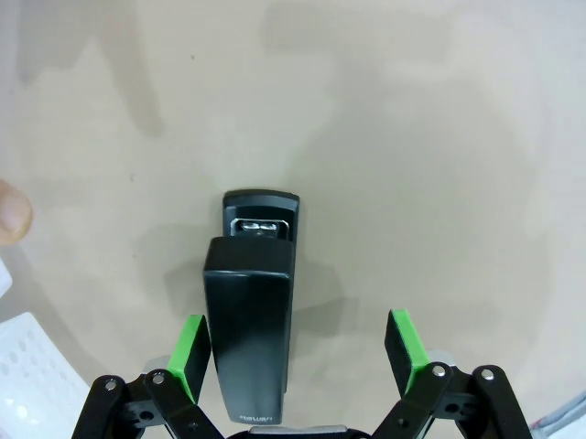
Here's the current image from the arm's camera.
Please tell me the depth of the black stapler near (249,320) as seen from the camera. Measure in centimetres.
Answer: Approximately 11 centimetres
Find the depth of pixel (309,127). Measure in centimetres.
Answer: Approximately 13 centimetres
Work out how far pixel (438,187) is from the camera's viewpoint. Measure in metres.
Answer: Approximately 0.14 metres
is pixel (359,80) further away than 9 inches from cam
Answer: Nope
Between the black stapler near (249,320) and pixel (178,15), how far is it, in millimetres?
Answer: Approximately 125 millimetres
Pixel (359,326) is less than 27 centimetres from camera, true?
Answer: Yep
